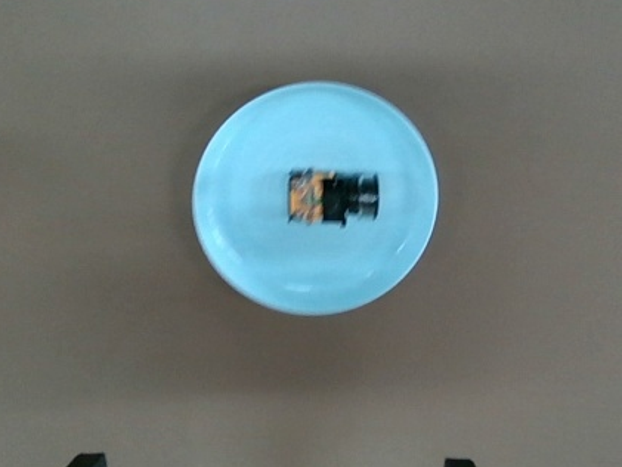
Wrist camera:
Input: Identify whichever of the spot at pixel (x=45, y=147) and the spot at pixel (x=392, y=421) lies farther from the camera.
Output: the spot at pixel (x=392, y=421)
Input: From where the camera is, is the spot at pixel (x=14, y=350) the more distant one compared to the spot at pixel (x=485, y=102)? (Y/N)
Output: Y
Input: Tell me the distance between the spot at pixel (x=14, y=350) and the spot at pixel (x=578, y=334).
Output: 50.0 centimeters
